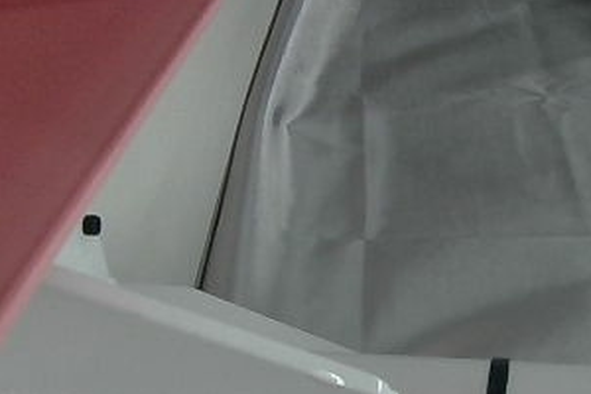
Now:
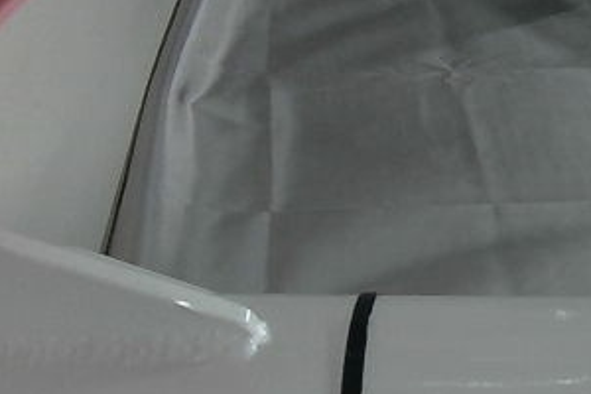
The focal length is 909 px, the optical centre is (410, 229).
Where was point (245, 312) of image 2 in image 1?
[376, 381]
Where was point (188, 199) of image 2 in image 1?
[283, 225]
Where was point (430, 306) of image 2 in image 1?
[568, 379]
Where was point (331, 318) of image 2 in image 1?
[467, 390]
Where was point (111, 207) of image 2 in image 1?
[208, 231]
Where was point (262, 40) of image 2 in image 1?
[356, 59]
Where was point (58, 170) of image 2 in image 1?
[163, 198]
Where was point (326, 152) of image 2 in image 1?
[420, 178]
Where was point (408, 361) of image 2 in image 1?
out of view
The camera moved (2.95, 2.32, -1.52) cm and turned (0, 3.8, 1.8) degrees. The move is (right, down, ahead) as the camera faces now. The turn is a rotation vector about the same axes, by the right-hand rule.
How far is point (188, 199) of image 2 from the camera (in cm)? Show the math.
In image 1: (283, 225)
Lens distortion: small
Without the rotation = (283, 225) rotated by (0, -3.8, -1.8) degrees = (221, 230)
Parallax in x = 221 - 188 = 33 px
Pixels from centre = 221 - 410 = -189 px
Depth = (focal length * move right - pixels from centre * move ahead) / parallax = (909 * 2.95 - (-189) * (-1.52)) / 33 = (2681.55 - 287.28) / 33 = 2394.27 / 33 = 72.6 cm
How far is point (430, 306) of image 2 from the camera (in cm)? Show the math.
In image 1: (568, 379)
Lens distortion: small
Without the rotation = (568, 379) rotated by (0, -3.8, -1.8) degrees = (511, 374)
Parallax in x = 511 - 430 = 81 px
Pixels from centre = 511 - 410 = 101 px
Depth = (focal length * move right - pixels from centre * move ahead) / parallax = (909 * 2.95 - 101 * (-1.52)) / 81 = (2681.55 - (-153.52)) / 81 = 2835.07 / 81 = 35.0 cm
